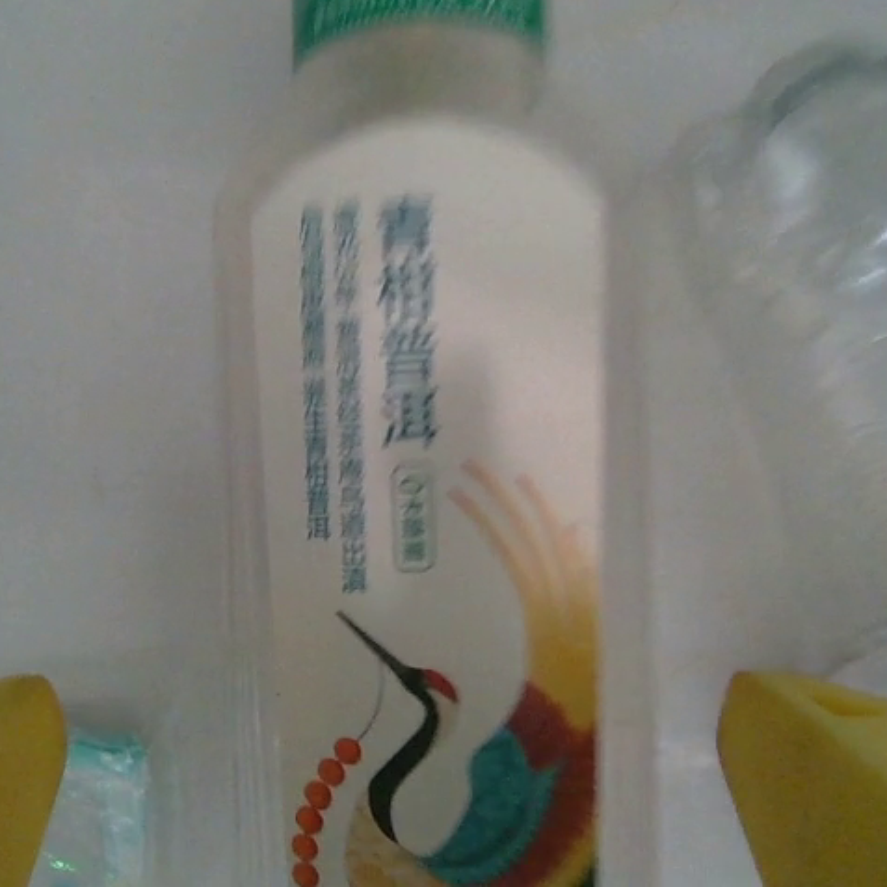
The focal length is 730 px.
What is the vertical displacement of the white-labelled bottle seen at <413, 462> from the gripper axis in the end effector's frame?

up: 0.035 meters

